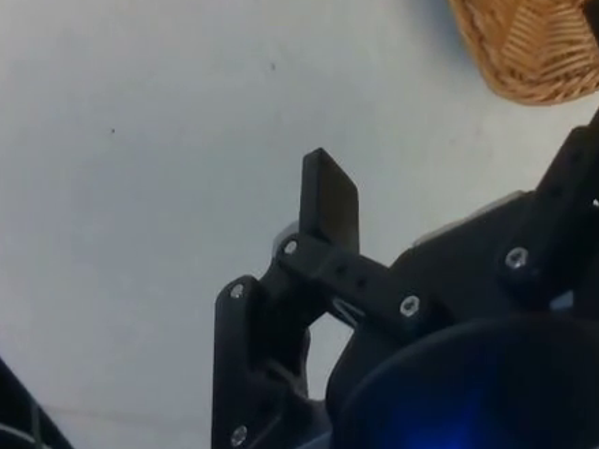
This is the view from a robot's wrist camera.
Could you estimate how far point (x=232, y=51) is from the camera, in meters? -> 0.483 meters.
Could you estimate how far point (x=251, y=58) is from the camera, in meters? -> 0.485 meters.
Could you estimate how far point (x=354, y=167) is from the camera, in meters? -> 0.533 meters.
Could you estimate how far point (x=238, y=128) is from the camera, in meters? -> 0.520 meters.
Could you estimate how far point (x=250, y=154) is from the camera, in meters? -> 0.533 meters.
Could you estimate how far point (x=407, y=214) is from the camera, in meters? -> 0.558 meters.
